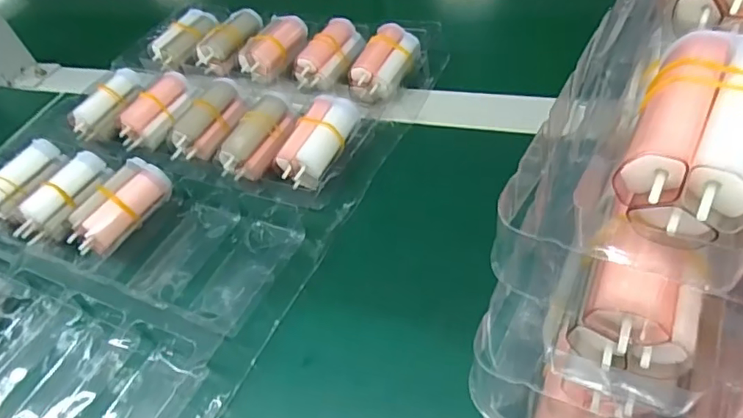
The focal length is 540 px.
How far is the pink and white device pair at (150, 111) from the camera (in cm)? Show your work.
Endpoints: (185, 76), (123, 145)
Actual span: about 7.2 cm
Span in pixels = sqrt((185 - 123)^2 + (145 - 76)^2) = 93 px
Distance = focal length * actual span / span in pixels = 540 * 7.2 / 93 = 41.8 cm
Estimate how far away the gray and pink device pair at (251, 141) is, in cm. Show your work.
Endpoints: (284, 95), (224, 175)
Actual span: about 6.9 cm
Span in pixels = sqrt((284 - 224)^2 + (175 - 95)^2) = 100 px
Distance = focal length * actual span / span in pixels = 540 * 6.9 / 100 = 37.3 cm
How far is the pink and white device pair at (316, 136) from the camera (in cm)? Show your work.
Endpoints: (349, 100), (293, 188)
Actual span: about 6.9 cm
Span in pixels = sqrt((349 - 293)^2 + (188 - 100)^2) = 104 px
Distance = focal length * actual span / span in pixels = 540 * 6.9 / 104 = 35.8 cm
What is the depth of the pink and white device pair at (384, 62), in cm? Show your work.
Endpoints: (405, 30), (359, 99)
Actual span: about 6.3 cm
Span in pixels = sqrt((405 - 359)^2 + (99 - 30)^2) = 83 px
Distance = focal length * actual span / span in pixels = 540 * 6.3 / 83 = 41.0 cm
